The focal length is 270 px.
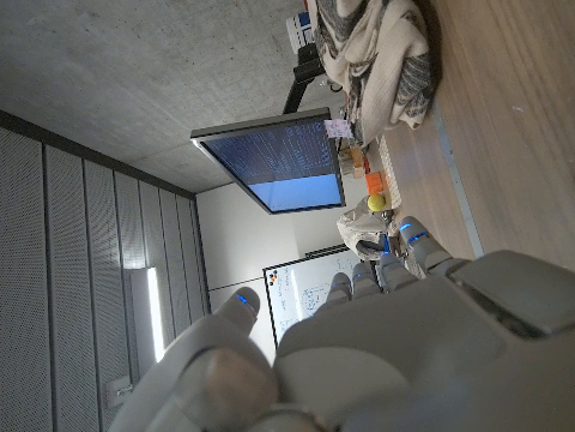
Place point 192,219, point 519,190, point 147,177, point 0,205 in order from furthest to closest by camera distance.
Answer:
point 192,219 → point 147,177 → point 0,205 → point 519,190

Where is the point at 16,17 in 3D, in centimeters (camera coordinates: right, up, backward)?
(-90.2, 60.7, -101.3)

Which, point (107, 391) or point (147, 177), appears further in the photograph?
point (147, 177)

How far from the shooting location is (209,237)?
2605 millimetres

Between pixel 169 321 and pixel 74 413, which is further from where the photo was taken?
pixel 169 321

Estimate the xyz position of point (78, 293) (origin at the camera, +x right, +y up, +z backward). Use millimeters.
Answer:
(-1080, -376, -1477)

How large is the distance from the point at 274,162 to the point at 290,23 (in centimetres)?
47.8

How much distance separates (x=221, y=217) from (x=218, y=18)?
1718mm

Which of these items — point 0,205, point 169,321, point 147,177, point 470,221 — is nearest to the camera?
point 470,221

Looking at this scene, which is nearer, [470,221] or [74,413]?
[470,221]

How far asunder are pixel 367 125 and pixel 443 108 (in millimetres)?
73

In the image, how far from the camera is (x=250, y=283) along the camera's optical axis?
2390 mm

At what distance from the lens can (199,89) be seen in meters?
1.438

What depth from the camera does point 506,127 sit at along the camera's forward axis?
15.2cm

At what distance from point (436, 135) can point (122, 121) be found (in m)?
1.727

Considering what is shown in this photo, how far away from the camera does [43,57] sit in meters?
1.162

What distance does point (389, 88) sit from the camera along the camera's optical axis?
0.240 meters

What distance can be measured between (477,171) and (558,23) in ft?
0.344

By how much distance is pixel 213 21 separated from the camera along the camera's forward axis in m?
1.102

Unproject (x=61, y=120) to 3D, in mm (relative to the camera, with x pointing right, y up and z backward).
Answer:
(-1147, 443, -1501)

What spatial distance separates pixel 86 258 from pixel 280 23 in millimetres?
1503

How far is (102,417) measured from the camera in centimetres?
141.2

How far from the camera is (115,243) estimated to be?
1.763 meters
